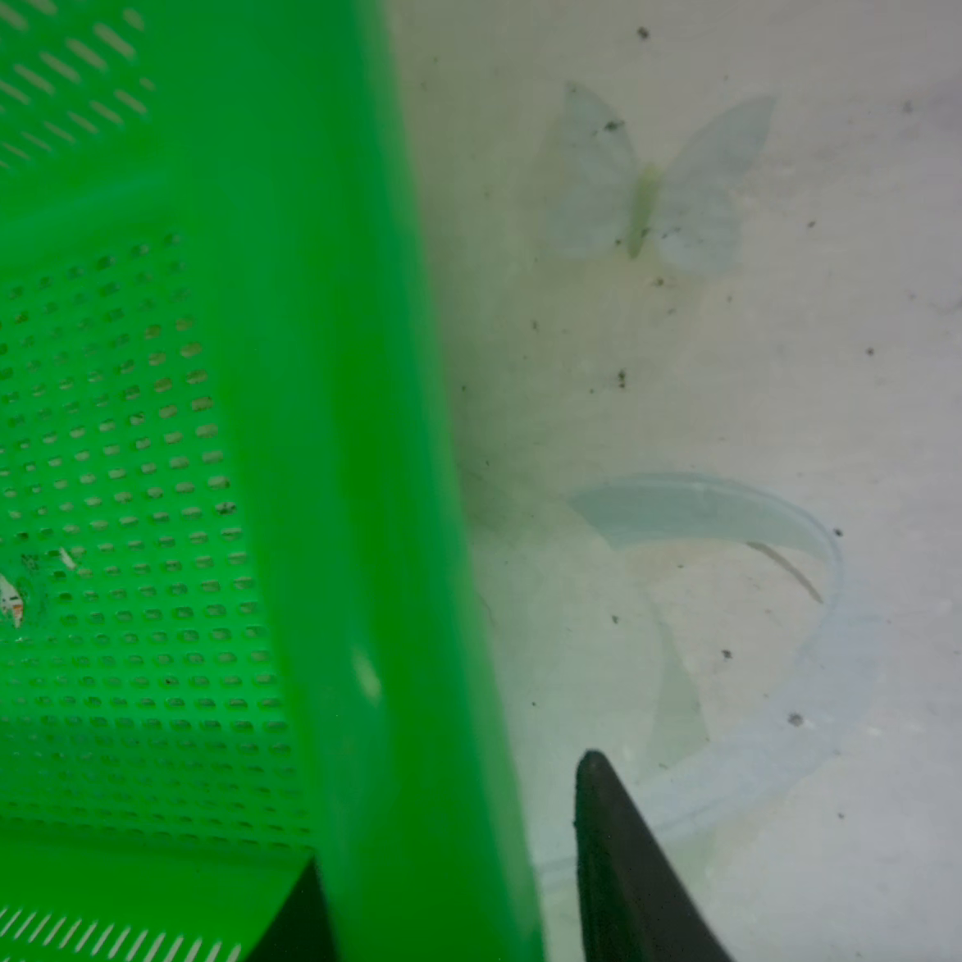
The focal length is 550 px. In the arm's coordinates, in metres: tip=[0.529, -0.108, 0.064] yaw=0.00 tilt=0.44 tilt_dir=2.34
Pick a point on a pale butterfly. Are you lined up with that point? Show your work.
Pale butterfly: at (624, 202)
Going straight down, the gripper lands at: (539, 663)
Gap right in the picture ≈ 0.017 m
Gap up in the picture ≈ 0.098 m
Picture right, in the arm's axes = (cos(yaw), sin(yaw)) = (cos(0.00), sin(0.00)) = (1.000, 0.000)
Picture up, in the arm's axes = (-sin(yaw), cos(yaw)) = (0.000, 1.000)
Move = gap right × picture right + gap up × picture up = 0.017 × (1.000, 0.000) + 0.098 × (0.000, 1.000) = (0.017, 0.098) m
Target = tip + move = (0.529, -0.108) + (0.017, 0.098) = (0.546, -0.010) m
Distance to move = √(0.017² + 0.098²) = 0.099 m
Lined up (within 0.02 m)? 0.099 ≥ 0.02, so no
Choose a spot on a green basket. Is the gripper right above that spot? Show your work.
Green basket: at (105, 667)
Going straight down, the gripper lands at: (539, 663)
Gap right in the picture ≈ -0.131 m
Gap up in the picture ≈ -0.016 m
Picture right, in the arm's axes = (cos(yaw), sin(yaw)) = (cos(0.00), sin(0.00)) = (1.000, 0.000)
Picture up, in the arm's axes = (-sin(yaw), cos(yaw)) = (0.000, 1.000)
Move = gap right × picture right + gap up × picture up = -0.131 × (1.000, 0.000) + (-0.016) × (0.000, 1.000) = (-0.131, -0.016) m
Target = tip + move = (0.529, -0.108) + (-0.131, -0.016) = (0.398, -0.124) m
Distance to move = √((-0.131)² + (-0.016)²) = 0.132 m
Lined up (within 0.02 m)? 0.132 ≥ 0.02, so no
